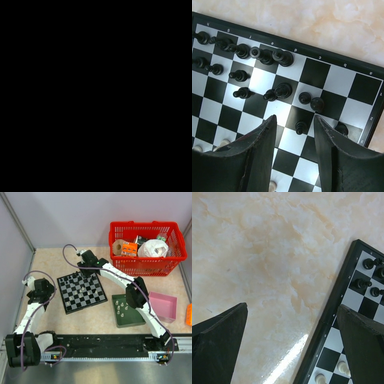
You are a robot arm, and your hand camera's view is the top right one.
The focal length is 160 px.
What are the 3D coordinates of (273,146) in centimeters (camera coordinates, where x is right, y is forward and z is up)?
(-1.1, 12.2, -3.9)

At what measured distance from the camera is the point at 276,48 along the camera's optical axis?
0.201 meters

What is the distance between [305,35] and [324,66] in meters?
0.053

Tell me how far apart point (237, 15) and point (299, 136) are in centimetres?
18.9

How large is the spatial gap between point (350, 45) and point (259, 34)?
0.118m

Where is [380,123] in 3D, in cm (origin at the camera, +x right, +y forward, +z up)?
(12.2, 19.7, -3.7)

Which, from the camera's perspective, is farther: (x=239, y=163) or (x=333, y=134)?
(x=333, y=134)

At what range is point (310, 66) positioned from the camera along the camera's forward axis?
0.637 feet

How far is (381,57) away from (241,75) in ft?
0.592

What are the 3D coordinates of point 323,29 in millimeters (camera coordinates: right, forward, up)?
(46, 202, 87)

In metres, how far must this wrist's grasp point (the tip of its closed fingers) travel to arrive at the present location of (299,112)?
0.055

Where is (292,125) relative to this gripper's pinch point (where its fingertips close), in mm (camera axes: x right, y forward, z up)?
(-1, 59, -17)

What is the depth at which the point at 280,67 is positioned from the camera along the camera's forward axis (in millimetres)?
203

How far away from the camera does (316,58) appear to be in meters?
0.192

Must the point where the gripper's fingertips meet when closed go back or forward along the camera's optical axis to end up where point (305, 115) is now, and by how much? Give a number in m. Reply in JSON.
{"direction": "forward", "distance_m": 0.053}

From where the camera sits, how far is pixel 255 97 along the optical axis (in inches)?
8.46

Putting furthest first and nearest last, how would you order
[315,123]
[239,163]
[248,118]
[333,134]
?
[248,118]
[315,123]
[333,134]
[239,163]

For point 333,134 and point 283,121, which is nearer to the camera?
point 333,134

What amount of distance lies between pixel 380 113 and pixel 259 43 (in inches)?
6.88

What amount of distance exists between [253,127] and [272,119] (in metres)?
0.102

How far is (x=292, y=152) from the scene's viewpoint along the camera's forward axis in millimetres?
211

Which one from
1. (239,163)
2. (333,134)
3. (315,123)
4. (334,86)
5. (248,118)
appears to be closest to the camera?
(239,163)

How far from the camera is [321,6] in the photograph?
20.0cm

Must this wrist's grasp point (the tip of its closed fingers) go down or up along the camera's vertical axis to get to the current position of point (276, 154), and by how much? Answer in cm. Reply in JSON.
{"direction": "down", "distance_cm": 6.0}

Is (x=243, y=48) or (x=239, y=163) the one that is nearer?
(x=239, y=163)

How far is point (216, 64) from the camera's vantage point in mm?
218

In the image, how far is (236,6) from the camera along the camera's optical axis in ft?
0.739
